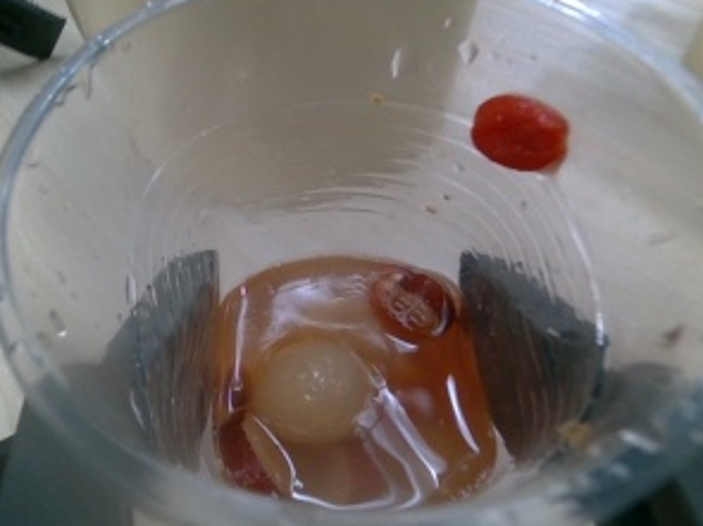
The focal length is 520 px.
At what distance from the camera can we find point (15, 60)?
243 millimetres

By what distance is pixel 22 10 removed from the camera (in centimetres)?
21.4

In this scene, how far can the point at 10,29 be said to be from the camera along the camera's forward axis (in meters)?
0.22

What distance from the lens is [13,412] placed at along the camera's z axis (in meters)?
0.14

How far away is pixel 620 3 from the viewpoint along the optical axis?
0.26m

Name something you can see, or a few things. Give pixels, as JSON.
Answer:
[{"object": "clear plastic cup", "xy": [375, 260]}, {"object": "pale round ball", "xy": [315, 386]}]
